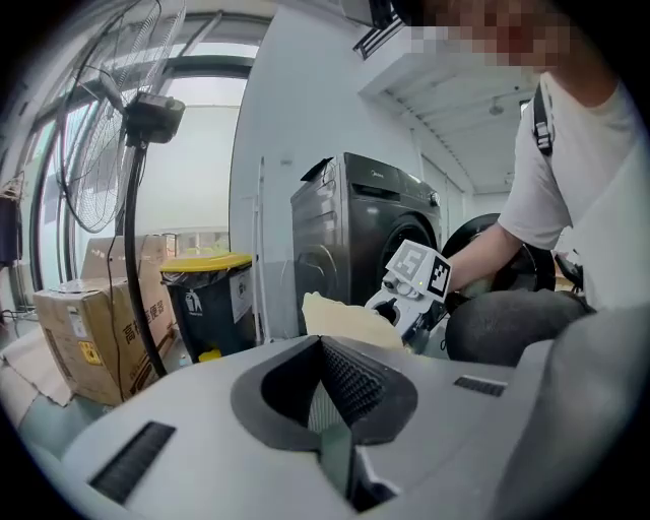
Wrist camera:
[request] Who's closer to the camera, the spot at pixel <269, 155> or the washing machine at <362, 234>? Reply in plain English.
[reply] Looks like the washing machine at <362, 234>.
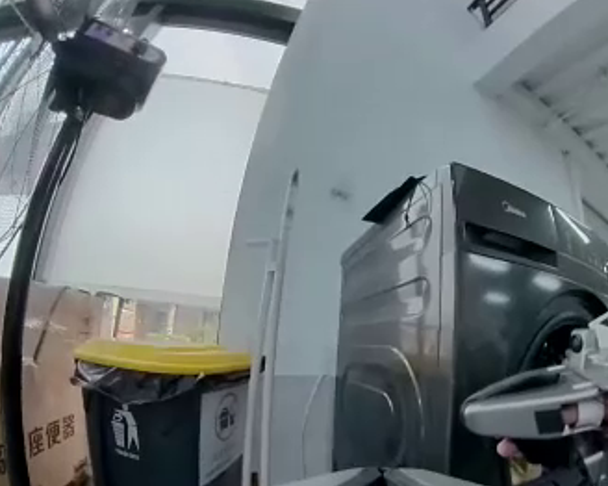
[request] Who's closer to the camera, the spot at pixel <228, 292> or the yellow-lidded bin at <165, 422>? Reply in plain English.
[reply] Looks like the yellow-lidded bin at <165, 422>.
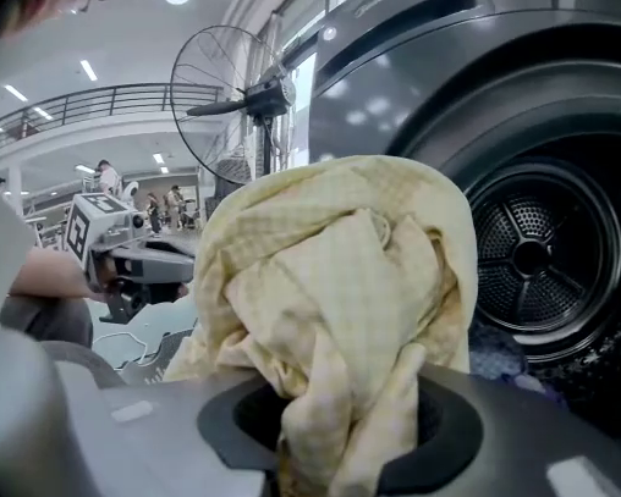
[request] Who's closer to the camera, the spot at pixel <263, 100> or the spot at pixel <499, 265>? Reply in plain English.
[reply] Looks like the spot at pixel <499, 265>.
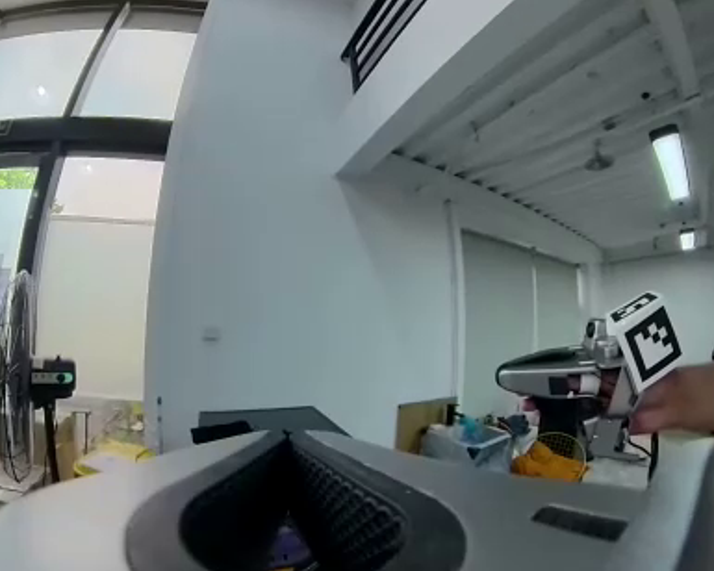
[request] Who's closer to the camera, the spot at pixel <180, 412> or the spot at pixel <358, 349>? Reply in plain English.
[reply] Looks like the spot at pixel <180, 412>.
